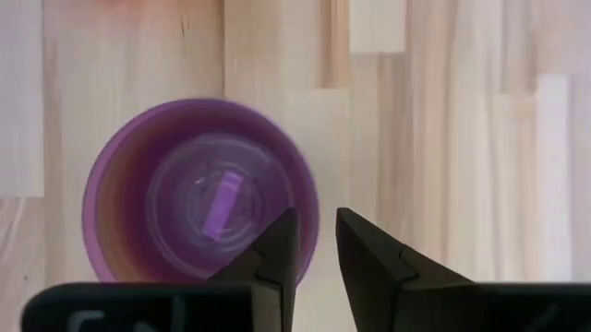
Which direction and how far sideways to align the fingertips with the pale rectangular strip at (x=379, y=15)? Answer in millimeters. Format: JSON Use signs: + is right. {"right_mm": 53}
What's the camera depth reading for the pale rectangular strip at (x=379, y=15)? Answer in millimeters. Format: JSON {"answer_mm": 223}
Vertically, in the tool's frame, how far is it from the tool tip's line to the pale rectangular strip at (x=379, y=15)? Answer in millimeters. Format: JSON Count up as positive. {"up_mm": 84}
